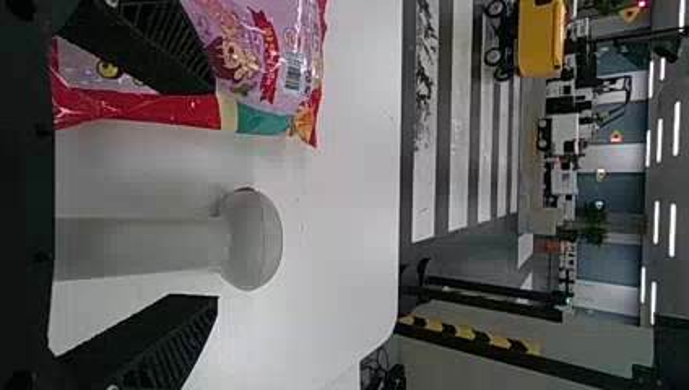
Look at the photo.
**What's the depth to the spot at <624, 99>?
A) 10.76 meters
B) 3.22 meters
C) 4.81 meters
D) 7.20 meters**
A

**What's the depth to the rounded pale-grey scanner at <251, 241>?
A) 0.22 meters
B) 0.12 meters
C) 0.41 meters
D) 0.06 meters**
A

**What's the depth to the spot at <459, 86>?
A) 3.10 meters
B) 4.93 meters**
A

